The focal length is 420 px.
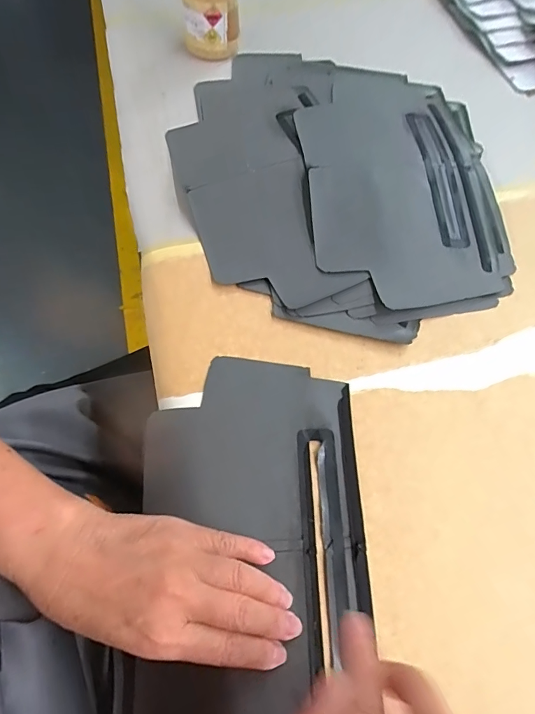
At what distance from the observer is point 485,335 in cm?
37.5

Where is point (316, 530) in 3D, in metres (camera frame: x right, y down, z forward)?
(0.035, 0.125, 0.303)

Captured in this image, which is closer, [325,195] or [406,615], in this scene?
[406,615]

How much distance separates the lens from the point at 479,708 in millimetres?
269

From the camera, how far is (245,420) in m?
0.338

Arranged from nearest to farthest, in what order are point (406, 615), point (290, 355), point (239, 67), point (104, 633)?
point (104, 633), point (406, 615), point (290, 355), point (239, 67)

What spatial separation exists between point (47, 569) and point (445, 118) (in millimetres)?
545

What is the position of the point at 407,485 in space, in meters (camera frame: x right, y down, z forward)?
(0.106, 0.097, 0.320)

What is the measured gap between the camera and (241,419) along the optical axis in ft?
1.109

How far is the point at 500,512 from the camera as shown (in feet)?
1.024

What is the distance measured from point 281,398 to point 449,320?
168 mm

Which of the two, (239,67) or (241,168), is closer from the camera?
(241,168)

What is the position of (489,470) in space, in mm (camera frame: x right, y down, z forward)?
(170, 87, 324)

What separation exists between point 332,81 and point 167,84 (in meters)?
0.187

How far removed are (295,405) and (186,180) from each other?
0.819 feet

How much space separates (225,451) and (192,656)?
0.132 meters

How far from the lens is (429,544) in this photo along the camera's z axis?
0.998 ft

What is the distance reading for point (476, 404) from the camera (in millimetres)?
346

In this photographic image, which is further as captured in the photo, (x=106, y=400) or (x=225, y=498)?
(x=106, y=400)

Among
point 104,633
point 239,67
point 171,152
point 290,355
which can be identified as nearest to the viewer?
point 104,633

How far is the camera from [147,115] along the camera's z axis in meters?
0.450

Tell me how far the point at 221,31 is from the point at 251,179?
0.671ft

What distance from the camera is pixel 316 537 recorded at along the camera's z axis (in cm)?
30.1
